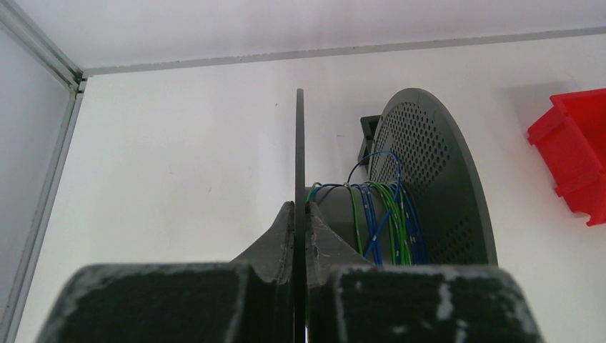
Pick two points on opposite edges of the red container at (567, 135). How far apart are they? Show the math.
True size ≈ 15.6 cm
Opposite edges: (567, 93), (567, 202)
Size in pixels = 202 − 93 = 109 px
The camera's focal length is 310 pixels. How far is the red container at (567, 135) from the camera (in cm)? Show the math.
Depth = focal length × true size ÷ size in pixels = 310 × 15.6 ÷ 109 = 44.4 cm
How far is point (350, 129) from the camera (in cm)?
51.1
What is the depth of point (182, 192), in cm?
46.9
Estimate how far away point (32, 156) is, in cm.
50.5
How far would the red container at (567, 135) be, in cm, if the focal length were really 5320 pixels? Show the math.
Depth = focal length × true size ÷ size in pixels = 5320 × 15.6 ÷ 109 = 761.4 cm
